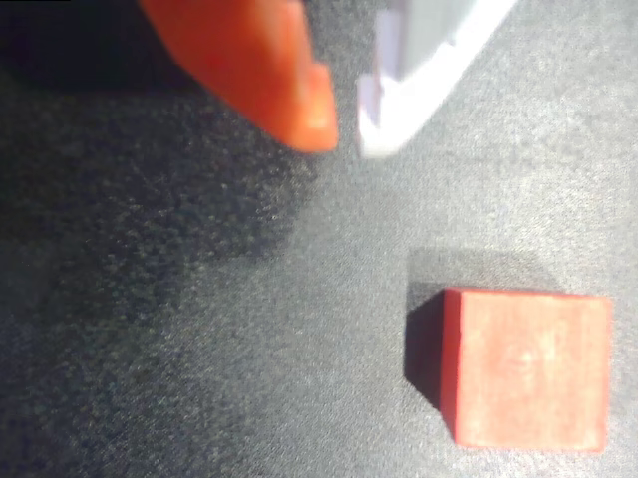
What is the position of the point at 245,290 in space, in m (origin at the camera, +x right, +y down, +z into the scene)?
(-0.020, 0.011, 0.139)

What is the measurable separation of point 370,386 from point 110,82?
0.290ft

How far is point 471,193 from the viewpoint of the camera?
140 millimetres

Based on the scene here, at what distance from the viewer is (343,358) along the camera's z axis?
0.450ft

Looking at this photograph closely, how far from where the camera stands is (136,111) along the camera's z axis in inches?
5.61

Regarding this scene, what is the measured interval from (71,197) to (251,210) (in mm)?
40

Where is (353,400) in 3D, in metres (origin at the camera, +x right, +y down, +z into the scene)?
(0.002, 0.034, 0.136)

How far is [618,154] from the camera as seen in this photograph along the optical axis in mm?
141

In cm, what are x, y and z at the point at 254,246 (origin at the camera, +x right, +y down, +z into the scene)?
(-1.9, 0.2, 14.0)

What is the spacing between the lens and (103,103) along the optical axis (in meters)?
0.14

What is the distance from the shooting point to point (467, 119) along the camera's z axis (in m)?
0.14

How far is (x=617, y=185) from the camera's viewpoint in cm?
14.1

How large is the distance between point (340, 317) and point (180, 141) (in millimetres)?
51

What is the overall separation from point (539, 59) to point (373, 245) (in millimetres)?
56

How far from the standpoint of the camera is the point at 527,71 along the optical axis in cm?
14.2

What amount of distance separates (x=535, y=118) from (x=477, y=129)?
0.01 metres

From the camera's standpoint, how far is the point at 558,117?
141 millimetres

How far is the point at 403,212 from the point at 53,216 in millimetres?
76
